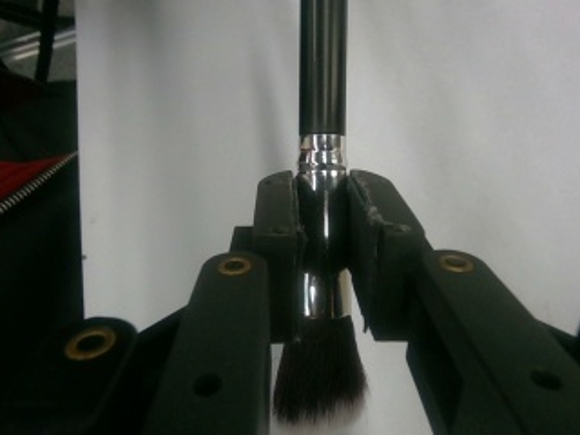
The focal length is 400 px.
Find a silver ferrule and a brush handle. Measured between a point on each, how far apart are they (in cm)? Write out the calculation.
Silver ferrule: pixel (321, 176), depth ≈ 8.8 cm
Brush handle: pixel (328, 58), depth ≈ 8.9 cm
Offset across the image ≈ 2.7 cm
Depth offset = 8.9 - 8.8 = 0.1 cm
Distance = √(offset across the image² + depth offset²) = √(2.7² + 0.1²) = 2.7 cm
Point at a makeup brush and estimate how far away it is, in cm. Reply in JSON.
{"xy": [321, 376], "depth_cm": 9.0}
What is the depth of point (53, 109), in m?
0.312
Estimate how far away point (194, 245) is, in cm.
19.2
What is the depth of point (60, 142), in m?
0.291
